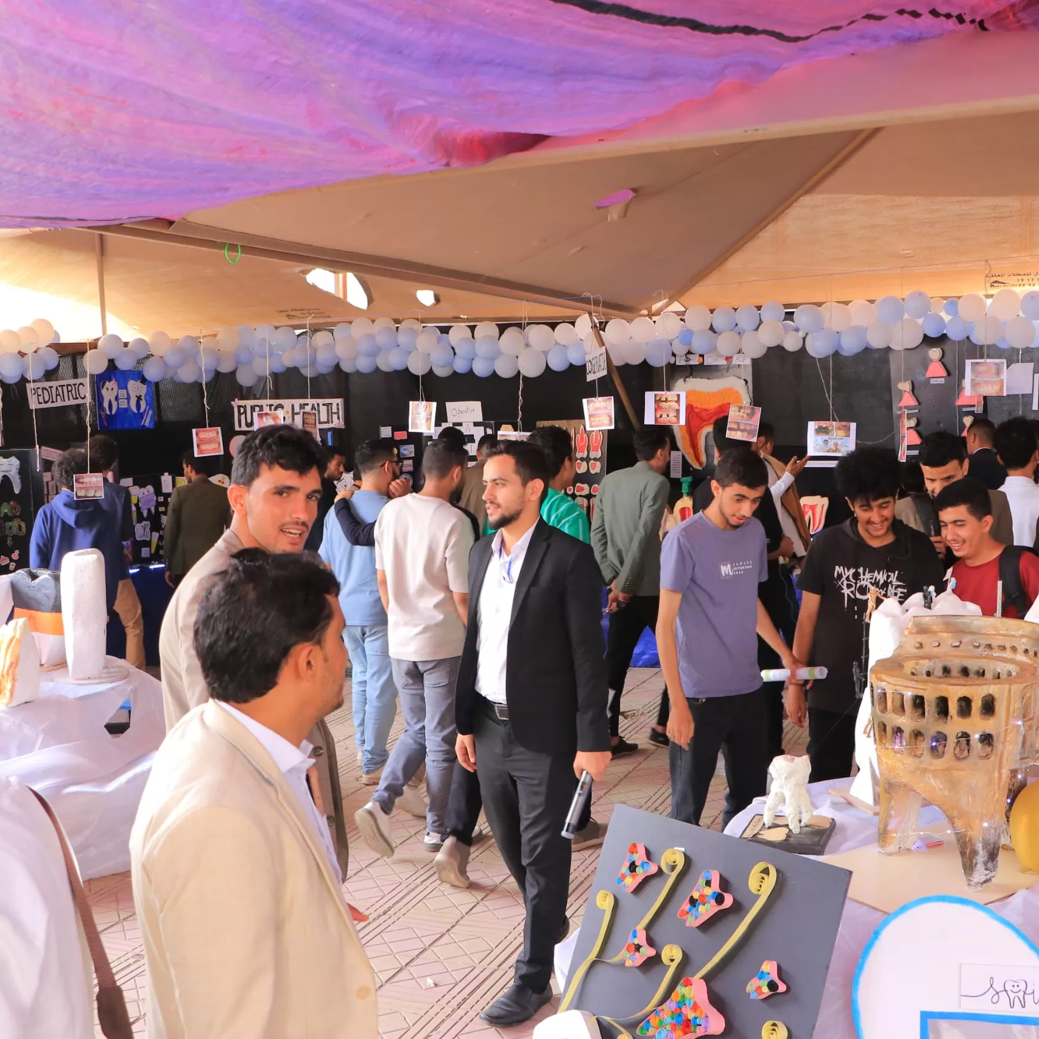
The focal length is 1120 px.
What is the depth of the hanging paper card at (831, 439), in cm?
648.8
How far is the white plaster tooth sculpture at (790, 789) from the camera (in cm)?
232.8
